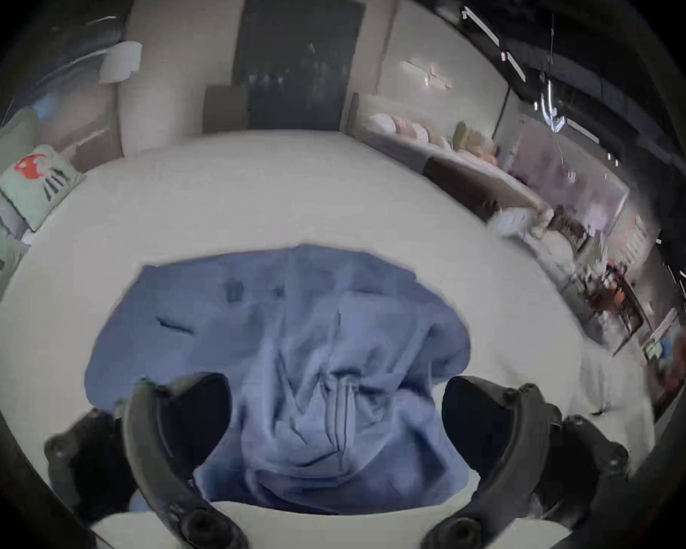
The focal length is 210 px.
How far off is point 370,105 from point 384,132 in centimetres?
63.1

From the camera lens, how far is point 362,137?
2332 millimetres

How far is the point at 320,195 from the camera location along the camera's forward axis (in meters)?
0.407

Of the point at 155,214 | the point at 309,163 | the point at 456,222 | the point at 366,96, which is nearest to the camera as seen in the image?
the point at 155,214

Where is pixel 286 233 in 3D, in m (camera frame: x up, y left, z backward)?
(0.059, 0.081, -0.296)

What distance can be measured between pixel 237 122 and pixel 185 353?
1.803m

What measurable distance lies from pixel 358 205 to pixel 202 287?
0.317m

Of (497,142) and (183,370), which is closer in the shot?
(183,370)

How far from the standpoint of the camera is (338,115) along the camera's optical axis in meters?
2.339

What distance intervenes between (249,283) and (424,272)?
23.5 cm

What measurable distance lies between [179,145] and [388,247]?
3.201 ft

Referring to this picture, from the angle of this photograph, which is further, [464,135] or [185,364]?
[464,135]

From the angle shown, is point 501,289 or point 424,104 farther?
point 424,104

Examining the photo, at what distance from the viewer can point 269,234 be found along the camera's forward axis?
287 millimetres

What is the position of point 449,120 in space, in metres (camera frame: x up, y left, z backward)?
(2.868, -1.999, -2.973)

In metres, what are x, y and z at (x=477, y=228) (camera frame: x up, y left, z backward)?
(0.125, -0.365, -0.497)

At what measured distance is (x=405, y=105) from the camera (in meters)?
2.395

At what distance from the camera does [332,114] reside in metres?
2.304

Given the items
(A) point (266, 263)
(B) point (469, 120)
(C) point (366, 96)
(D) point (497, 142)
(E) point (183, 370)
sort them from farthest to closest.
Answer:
1. (D) point (497, 142)
2. (B) point (469, 120)
3. (C) point (366, 96)
4. (A) point (266, 263)
5. (E) point (183, 370)

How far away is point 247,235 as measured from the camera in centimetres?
27.5

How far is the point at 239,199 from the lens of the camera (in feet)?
1.123

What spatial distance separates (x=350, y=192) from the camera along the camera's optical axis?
448 millimetres

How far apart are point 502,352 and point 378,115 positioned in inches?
115.62
